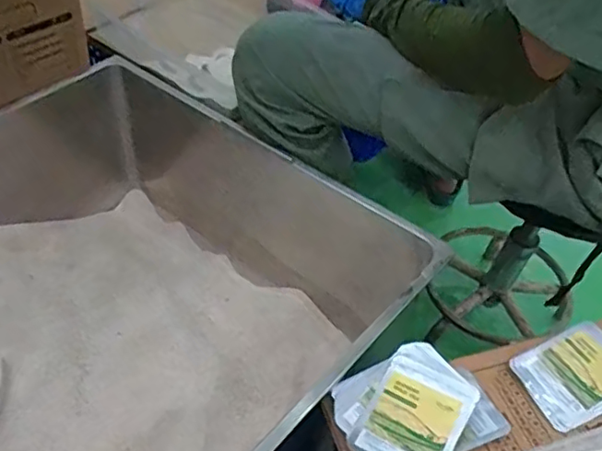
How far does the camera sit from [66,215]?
1134 millimetres

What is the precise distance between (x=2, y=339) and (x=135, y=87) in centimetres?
45.5

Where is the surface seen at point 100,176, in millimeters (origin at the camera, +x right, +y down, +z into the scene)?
(-366, -90, 1107)

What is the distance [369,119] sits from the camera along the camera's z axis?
32.11 inches

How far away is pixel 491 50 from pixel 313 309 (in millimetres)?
487

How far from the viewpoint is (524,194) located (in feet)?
2.435

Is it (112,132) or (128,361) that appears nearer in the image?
(128,361)

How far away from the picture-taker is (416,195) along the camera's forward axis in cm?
143.2

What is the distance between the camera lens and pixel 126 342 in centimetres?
94.4

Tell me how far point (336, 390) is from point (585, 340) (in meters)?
0.310

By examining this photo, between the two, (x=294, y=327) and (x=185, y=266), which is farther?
(x=185, y=266)

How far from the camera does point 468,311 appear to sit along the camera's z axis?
3.707ft

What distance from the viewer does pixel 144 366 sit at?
3.037ft

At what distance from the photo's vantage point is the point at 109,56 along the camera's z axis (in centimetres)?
102.4

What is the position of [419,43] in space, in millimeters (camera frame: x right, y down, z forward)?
(139, -214, 726)

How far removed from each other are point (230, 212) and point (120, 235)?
22.4cm

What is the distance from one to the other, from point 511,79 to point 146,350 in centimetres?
65.2

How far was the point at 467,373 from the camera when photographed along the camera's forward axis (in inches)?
26.01

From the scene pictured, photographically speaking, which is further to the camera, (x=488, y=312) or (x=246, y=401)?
(x=488, y=312)

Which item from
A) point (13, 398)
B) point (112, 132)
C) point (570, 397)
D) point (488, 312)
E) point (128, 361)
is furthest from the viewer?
point (488, 312)

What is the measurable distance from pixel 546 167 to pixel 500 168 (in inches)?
2.02

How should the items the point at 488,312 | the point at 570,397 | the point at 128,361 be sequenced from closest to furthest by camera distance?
the point at 570,397
the point at 128,361
the point at 488,312

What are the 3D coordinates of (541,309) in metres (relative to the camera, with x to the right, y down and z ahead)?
(0.448, 0.158, 1.130)
